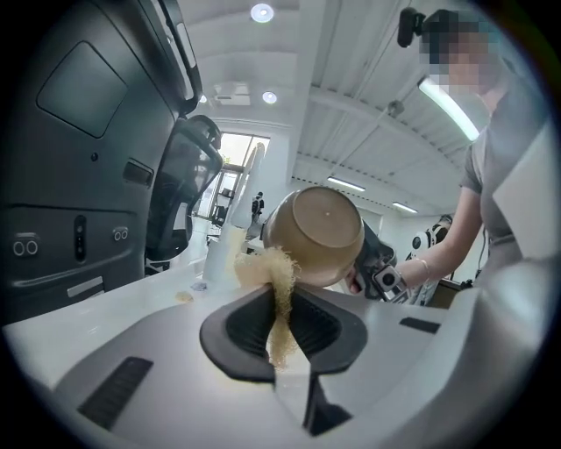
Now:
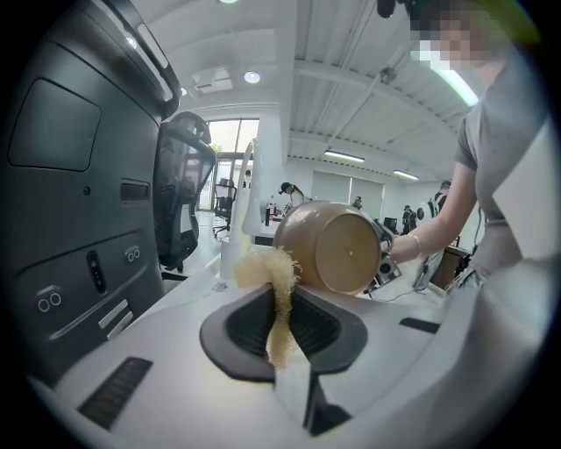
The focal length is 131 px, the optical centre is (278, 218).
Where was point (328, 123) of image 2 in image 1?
[334, 150]
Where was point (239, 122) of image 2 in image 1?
[251, 138]
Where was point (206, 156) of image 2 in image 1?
[213, 161]
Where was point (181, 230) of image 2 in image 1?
[174, 227]
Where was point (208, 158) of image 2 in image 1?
[214, 164]
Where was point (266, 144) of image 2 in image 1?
[272, 162]
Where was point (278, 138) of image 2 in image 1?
[285, 159]
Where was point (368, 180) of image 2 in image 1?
[367, 209]
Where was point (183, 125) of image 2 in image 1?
[197, 127]
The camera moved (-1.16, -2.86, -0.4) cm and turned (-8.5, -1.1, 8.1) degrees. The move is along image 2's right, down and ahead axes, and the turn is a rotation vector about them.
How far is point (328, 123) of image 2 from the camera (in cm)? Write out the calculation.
Same point in image 1: (334, 150)
Lens distortion: too large to triangulate
Depth by eye ≈ 233.7 cm
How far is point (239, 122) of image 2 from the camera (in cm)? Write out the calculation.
Same point in image 1: (251, 138)
Lens distortion: too large to triangulate
Depth by eye ≈ 413.4 cm
